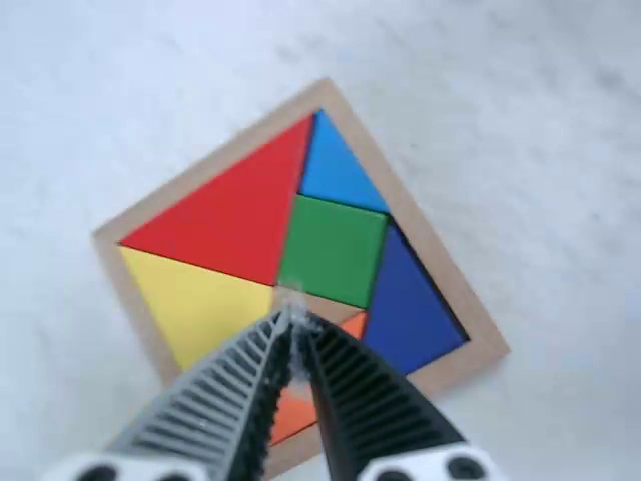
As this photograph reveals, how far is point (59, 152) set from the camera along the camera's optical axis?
0.205m

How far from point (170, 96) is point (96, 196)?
2.15 inches

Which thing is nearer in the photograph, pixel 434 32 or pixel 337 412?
pixel 337 412

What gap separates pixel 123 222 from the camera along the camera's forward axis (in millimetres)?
187

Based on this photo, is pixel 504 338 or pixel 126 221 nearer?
pixel 504 338

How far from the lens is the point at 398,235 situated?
16.5 centimetres

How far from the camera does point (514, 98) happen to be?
16.9cm

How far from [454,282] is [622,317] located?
0.058 meters

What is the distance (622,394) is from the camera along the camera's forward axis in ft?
0.501

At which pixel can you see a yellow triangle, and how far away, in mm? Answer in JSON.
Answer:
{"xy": [195, 300], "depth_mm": 177}

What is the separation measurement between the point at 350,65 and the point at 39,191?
0.148m

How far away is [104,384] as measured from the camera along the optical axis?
0.190 metres

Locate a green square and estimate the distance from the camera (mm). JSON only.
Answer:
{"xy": [337, 249], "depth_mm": 167}

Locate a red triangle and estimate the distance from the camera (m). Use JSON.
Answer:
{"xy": [231, 206], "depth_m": 0.177}

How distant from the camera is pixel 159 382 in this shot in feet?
0.608

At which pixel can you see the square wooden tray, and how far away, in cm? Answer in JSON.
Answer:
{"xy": [411, 229], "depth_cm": 16.4}

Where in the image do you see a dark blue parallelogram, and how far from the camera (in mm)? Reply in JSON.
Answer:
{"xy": [405, 300], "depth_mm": 163}

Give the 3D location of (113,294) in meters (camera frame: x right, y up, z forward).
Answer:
(-0.088, -0.022, 0.193)

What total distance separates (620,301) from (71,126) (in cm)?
23.2

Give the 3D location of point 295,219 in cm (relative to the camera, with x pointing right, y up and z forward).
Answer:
(-0.9, 0.8, 17.1)

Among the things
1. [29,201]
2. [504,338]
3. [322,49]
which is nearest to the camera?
[504,338]

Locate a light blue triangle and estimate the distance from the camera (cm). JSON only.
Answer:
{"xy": [337, 170], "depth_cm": 17.0}

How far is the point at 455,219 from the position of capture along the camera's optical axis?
0.555 ft
